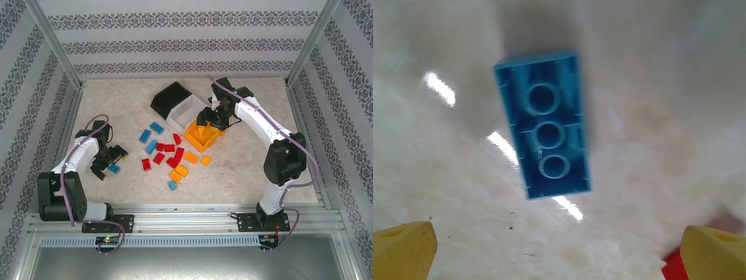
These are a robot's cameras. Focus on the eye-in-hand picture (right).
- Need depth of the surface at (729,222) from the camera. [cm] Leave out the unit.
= 16.6
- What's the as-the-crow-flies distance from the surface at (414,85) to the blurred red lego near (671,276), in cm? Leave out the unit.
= 19.7
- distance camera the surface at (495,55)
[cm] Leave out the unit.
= 11.1
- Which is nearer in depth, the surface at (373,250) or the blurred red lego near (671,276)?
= surface at (373,250)
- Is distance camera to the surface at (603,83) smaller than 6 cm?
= no
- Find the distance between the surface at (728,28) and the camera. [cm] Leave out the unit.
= 11.1
